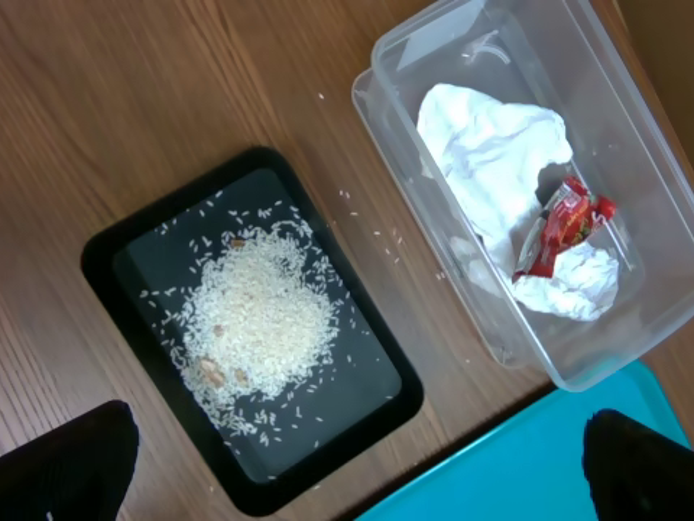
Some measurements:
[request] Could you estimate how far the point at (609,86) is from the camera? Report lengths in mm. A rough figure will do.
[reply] about 386 millimetres
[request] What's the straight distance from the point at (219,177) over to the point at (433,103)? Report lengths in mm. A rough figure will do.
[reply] about 207 millimetres
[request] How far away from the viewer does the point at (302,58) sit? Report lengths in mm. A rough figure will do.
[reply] about 442 millimetres
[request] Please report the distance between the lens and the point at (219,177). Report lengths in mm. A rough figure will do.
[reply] about 425 millimetres
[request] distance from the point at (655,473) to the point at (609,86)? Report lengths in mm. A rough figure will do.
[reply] about 402 millimetres
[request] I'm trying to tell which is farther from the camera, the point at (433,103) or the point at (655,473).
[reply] the point at (433,103)
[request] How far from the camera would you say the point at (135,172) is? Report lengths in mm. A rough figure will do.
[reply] about 418 millimetres
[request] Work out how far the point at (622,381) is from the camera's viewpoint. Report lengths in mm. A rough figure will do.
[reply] about 475 millimetres
